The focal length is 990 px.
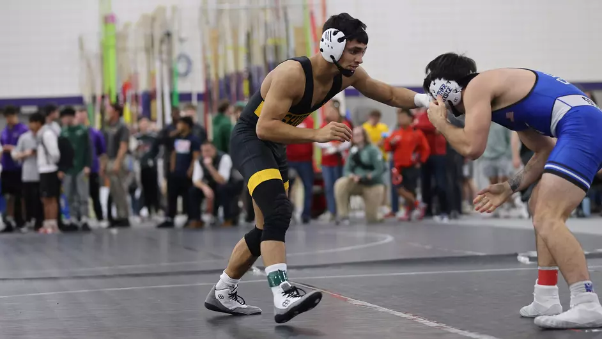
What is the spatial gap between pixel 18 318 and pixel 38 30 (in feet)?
68.5

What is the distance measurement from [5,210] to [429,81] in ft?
43.7

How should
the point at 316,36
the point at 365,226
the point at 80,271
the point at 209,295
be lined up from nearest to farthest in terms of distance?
the point at 209,295, the point at 80,271, the point at 365,226, the point at 316,36

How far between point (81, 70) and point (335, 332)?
1986 cm

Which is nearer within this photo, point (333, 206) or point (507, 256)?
point (507, 256)

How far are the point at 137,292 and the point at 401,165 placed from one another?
930cm

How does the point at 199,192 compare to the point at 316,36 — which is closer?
the point at 199,192

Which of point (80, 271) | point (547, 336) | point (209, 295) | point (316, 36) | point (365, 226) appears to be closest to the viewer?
point (547, 336)

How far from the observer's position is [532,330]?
15.9 feet

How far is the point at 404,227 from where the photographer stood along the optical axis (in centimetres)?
1425

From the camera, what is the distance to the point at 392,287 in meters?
7.05

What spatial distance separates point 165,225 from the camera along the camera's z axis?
1630cm

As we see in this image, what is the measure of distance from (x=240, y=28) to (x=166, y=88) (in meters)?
2.20

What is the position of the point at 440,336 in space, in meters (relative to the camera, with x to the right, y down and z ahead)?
(0.66, 0.80, 4.71)

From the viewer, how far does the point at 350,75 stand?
224 inches

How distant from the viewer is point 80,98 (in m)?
25.3

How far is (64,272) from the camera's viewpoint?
29.3 ft

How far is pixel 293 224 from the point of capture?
1612 centimetres

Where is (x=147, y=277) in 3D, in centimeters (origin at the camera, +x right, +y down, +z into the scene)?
(-130, 92, 838)

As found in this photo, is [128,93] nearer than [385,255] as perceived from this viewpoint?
No

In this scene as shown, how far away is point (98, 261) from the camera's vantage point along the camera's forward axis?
9961mm

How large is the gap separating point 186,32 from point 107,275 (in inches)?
560

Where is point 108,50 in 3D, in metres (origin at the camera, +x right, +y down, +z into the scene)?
(-4.35, -2.68, 22.38)
